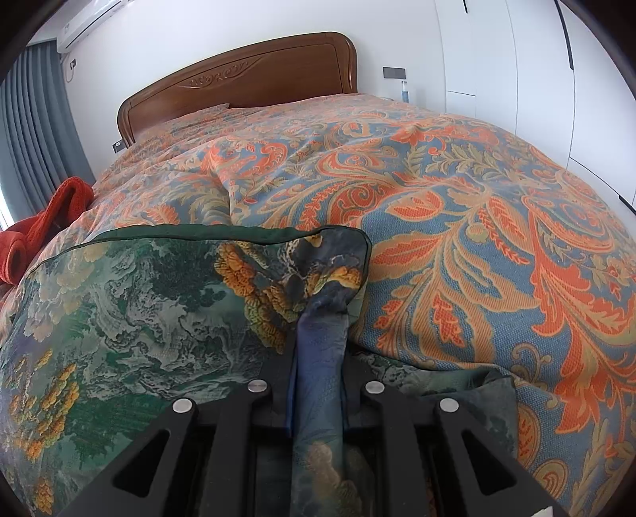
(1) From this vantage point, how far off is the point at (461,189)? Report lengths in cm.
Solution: 16.1 cm.
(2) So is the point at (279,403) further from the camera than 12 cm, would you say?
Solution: No.
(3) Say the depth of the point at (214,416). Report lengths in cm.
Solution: 6.3 cm.
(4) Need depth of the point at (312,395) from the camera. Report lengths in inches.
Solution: 3.2 in.
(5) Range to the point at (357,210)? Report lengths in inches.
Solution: 6.9 in.
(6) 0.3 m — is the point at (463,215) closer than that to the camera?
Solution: Yes.
